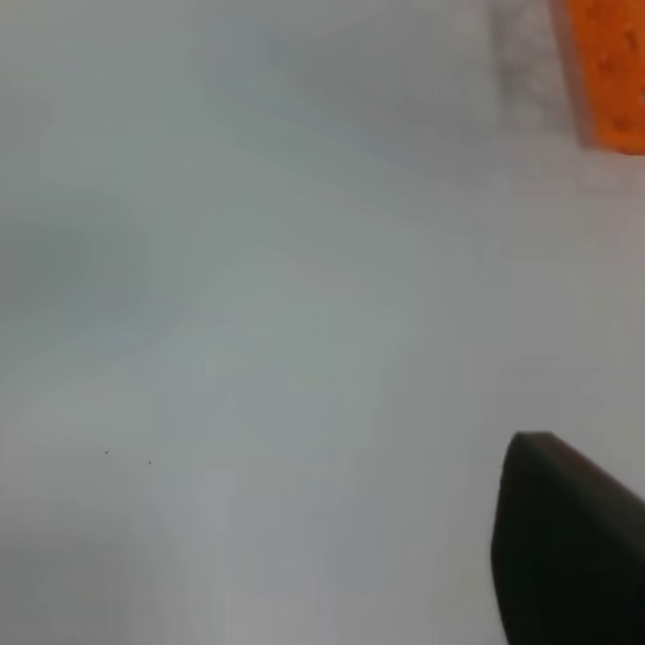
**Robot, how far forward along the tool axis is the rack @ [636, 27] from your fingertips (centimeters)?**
about 33.1 cm

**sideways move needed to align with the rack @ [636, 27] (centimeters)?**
18.3 cm to the right

